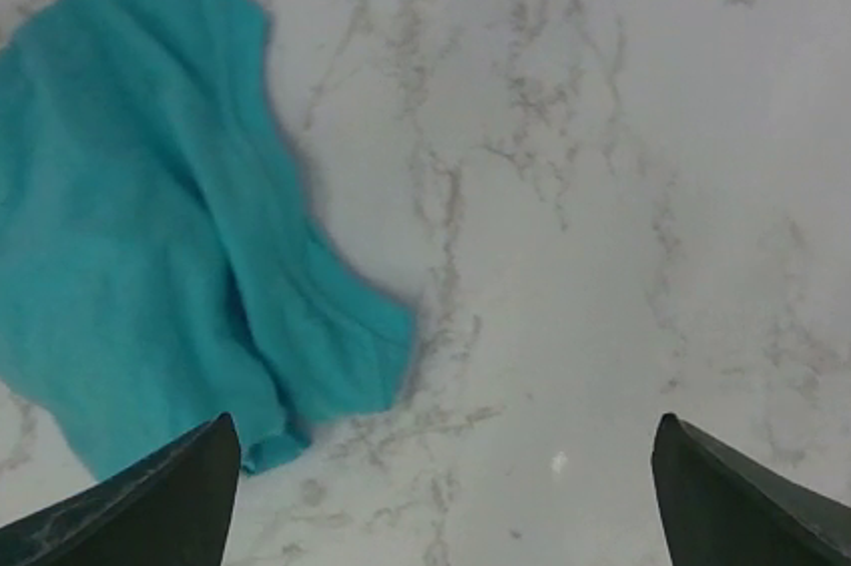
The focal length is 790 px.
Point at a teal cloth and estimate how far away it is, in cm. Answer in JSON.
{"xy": [87, 205], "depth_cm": 30.5}
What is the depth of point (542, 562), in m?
0.362
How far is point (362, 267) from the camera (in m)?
0.363
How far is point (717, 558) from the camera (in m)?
0.117
